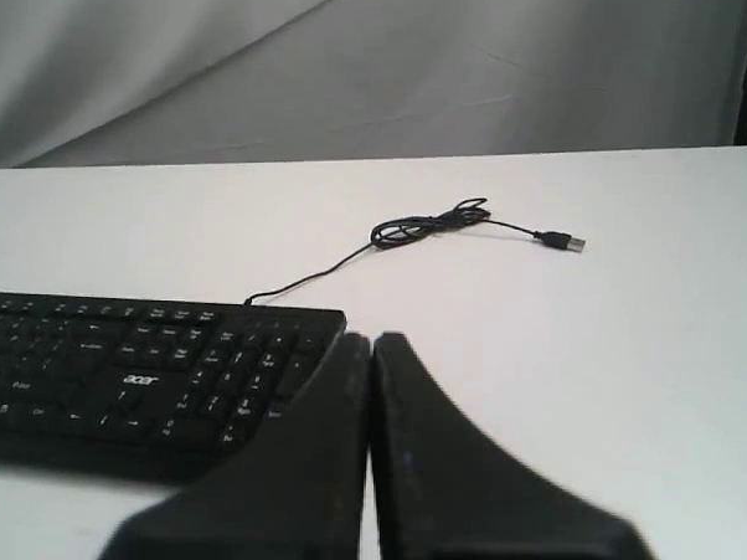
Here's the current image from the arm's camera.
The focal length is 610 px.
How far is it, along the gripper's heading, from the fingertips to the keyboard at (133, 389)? Roughly 19.8 centimetres
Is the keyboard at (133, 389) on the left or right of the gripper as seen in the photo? Left
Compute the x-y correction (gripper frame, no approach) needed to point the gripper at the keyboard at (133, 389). Left: 13.0 centimetres and down: 12.9 centimetres
